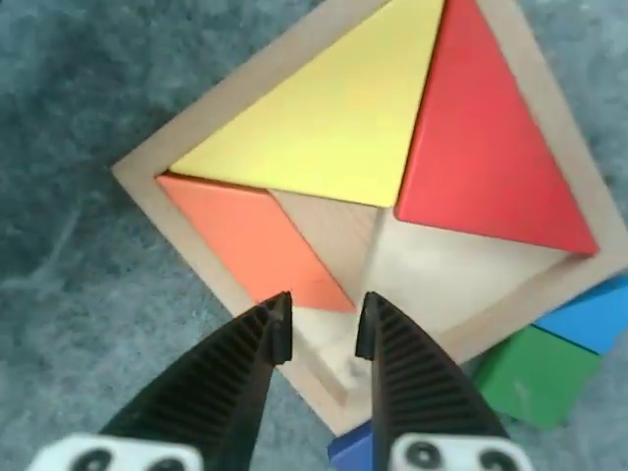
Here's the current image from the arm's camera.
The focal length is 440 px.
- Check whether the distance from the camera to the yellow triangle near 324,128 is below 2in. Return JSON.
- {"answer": false}
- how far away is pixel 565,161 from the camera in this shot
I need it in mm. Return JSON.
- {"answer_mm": 136}
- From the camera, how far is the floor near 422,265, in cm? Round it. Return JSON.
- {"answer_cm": 15}
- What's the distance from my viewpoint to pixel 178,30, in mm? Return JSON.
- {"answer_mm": 131}
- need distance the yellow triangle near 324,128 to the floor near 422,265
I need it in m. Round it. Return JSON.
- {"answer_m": 0.06}
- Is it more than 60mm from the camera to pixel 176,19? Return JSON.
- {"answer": true}
